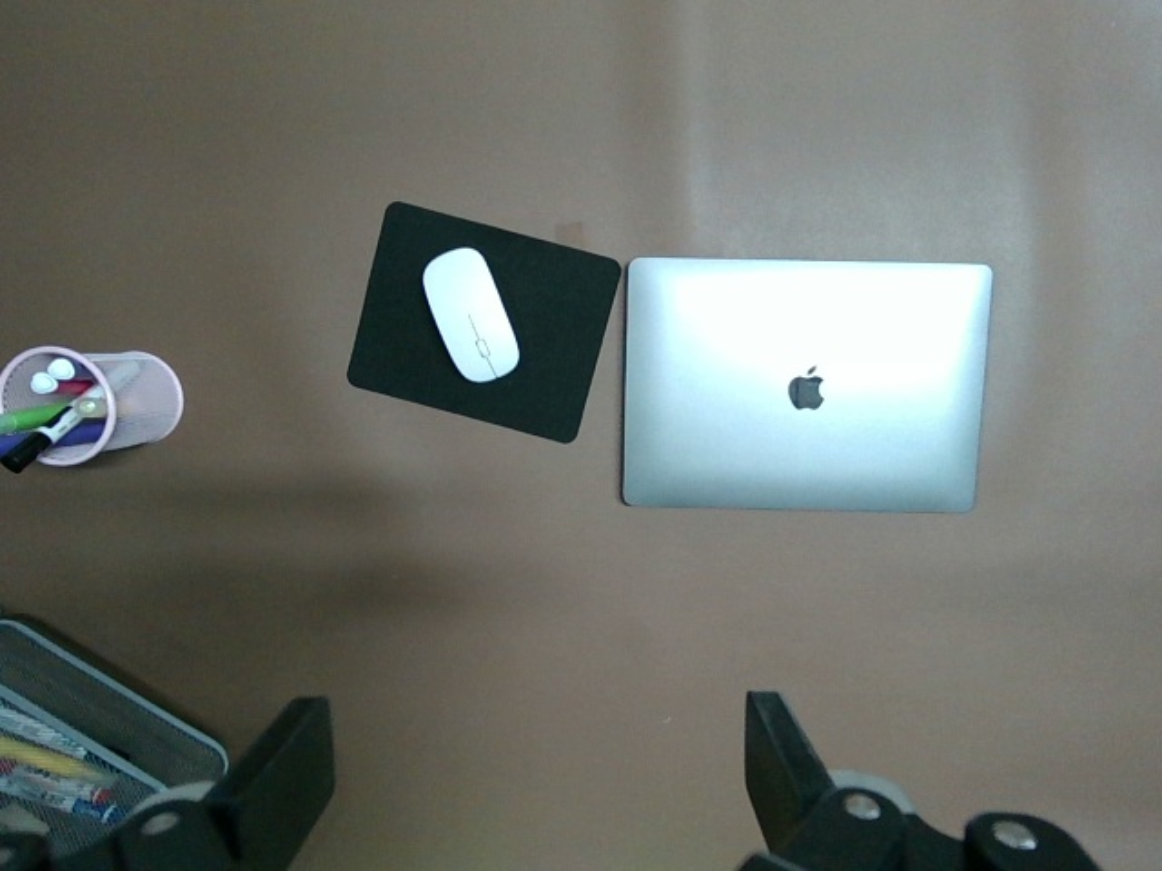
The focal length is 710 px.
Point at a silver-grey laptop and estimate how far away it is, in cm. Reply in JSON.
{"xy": [812, 385], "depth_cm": 59.3}
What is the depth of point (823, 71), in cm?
56.9
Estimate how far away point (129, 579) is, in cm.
64.3
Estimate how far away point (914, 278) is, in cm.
58.1
